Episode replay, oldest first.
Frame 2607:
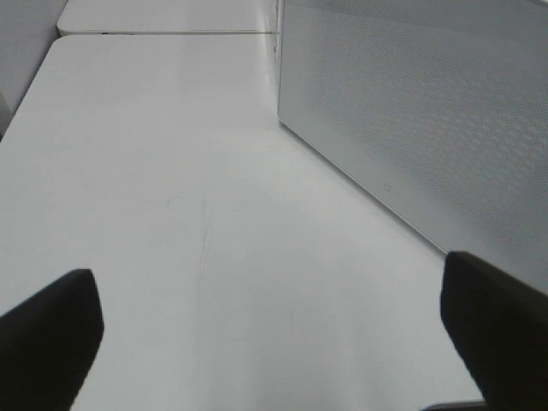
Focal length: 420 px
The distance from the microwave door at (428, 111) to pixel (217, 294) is 0.247 m.
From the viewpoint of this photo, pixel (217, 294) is 0.391 m away.
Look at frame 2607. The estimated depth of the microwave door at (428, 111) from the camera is 0.359 m.
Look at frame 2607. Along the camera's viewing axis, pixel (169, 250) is 0.422 m out.
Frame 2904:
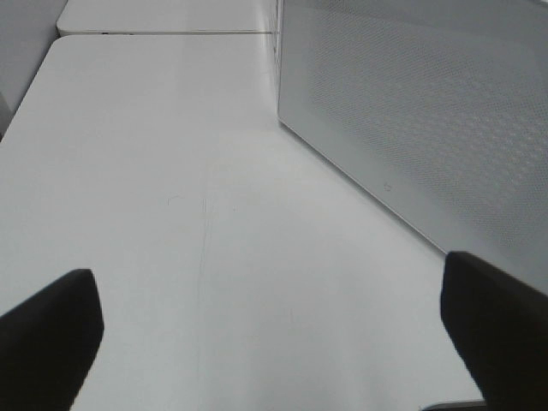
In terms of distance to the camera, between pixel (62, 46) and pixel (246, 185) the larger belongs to pixel (62, 46).
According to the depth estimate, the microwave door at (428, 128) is 0.368 m from the camera.
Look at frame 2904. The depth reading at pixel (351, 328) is 0.373 m.
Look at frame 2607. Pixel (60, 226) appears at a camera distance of 0.438 m.
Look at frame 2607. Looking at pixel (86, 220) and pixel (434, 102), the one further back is pixel (86, 220).
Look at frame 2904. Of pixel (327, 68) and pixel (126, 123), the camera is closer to pixel (327, 68).
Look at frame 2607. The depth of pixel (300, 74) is 0.476 m.
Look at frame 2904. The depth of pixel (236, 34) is 0.702 m.
